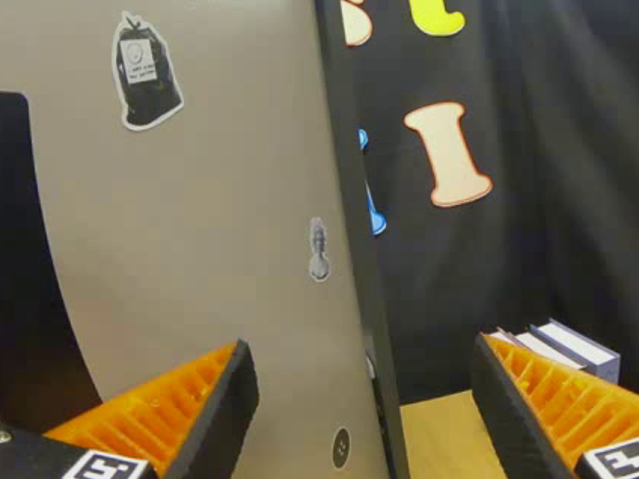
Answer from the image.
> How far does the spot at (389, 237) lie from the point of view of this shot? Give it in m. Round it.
The camera is 1.29 m from the spot at (389, 237).
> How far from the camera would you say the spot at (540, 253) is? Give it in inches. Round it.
Estimated at 51 in.
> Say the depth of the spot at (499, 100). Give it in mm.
It's about 1318 mm away.
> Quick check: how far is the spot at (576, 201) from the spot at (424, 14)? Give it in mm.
They're about 787 mm apart.
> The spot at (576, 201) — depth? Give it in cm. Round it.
The depth is 113 cm.
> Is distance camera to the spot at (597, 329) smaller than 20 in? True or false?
False.
